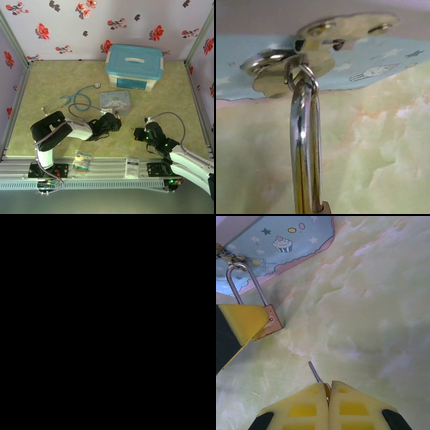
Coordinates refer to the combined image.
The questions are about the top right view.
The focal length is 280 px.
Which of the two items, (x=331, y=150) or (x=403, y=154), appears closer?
(x=331, y=150)

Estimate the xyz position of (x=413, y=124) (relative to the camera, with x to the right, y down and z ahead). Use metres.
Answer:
(0.055, 0.011, 0.172)

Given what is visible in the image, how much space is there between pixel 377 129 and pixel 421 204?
52 mm

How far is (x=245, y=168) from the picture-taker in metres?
0.10

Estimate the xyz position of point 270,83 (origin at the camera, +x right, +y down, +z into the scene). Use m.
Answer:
(-0.016, -0.007, 0.083)

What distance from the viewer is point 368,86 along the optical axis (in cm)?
15.1

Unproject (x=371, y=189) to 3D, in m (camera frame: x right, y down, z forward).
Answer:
(0.024, 0.041, 0.135)

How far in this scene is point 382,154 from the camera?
0.15 meters

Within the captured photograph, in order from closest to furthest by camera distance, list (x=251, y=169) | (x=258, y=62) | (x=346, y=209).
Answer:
1. (x=258, y=62)
2. (x=251, y=169)
3. (x=346, y=209)

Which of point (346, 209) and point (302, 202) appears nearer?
point (302, 202)

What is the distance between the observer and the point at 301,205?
67 millimetres

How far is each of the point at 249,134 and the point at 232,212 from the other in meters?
0.03

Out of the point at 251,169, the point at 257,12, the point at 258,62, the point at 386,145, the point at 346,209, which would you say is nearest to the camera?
the point at 257,12

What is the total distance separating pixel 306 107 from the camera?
0.07m

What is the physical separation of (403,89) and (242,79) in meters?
0.12

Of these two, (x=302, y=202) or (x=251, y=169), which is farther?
(x=251, y=169)

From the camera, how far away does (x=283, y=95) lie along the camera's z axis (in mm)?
107

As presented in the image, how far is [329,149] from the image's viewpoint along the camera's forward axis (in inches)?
4.91

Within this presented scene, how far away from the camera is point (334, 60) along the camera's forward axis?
3.05 inches

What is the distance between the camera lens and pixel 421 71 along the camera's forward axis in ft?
0.63

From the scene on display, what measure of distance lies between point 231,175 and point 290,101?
0.131 feet

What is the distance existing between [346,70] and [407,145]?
0.09 metres

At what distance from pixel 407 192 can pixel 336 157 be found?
0.06 meters
